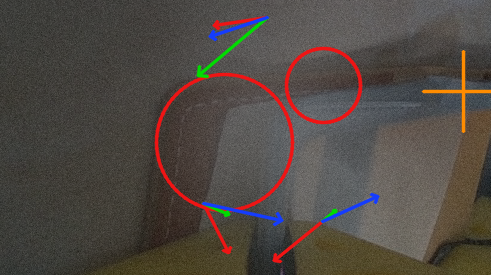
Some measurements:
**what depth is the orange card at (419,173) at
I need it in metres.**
Approximately 0.104 metres

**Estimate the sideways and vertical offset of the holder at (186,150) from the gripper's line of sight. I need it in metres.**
Left: 0.014 metres, up: 0.027 metres

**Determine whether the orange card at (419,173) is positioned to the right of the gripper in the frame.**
Yes

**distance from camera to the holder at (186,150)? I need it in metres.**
Approximately 0.076 metres

